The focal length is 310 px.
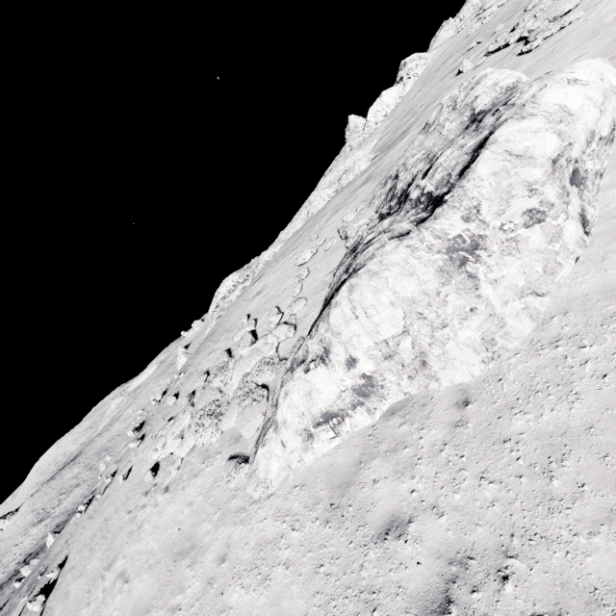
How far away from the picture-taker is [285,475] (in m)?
6.80

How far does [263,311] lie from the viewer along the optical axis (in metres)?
14.1

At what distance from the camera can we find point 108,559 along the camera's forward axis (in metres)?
9.38

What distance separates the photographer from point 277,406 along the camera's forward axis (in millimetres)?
7453

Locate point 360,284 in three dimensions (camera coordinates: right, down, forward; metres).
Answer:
(1.12, -0.50, 6.57)

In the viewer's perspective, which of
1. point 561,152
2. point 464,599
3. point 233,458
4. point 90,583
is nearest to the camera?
point 464,599

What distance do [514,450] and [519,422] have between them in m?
0.45

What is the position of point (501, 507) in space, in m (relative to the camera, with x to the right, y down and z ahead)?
(2.52, 2.60, 4.01)

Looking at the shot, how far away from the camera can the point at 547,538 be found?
353 centimetres

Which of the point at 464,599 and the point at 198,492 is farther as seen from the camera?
the point at 198,492

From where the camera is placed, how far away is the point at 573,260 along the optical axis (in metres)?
5.72

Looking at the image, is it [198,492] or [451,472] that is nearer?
[451,472]

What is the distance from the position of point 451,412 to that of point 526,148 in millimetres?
4869

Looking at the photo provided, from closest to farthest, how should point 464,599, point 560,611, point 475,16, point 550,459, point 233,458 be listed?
point 560,611 < point 464,599 < point 550,459 < point 233,458 < point 475,16

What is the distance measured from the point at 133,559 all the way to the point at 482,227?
12.0m

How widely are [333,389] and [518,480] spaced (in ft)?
11.1

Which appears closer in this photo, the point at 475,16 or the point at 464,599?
the point at 464,599

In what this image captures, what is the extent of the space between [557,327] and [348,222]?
878cm

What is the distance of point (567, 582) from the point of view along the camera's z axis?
3.21 metres

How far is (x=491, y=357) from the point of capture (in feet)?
18.0

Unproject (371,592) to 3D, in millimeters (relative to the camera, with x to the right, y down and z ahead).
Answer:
(881, 3975, 4305)

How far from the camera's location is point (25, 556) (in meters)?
45.6

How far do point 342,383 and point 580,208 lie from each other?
5.71 metres
